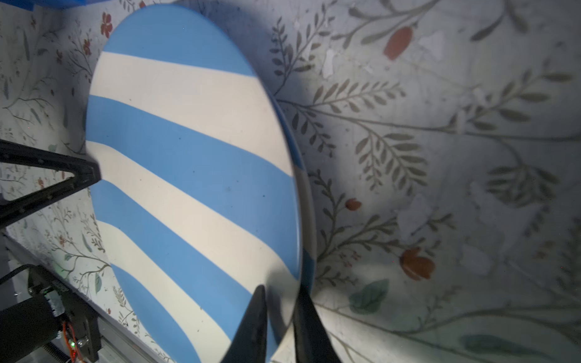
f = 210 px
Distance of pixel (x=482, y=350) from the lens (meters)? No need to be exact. 0.08 meters
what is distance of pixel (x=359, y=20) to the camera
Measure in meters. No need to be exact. 0.08 meters
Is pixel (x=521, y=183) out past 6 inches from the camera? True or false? false
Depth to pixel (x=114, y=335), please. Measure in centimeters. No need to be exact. 24 centimeters
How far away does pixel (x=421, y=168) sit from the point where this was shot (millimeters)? 81 millimeters
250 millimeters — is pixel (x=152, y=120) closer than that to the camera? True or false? true
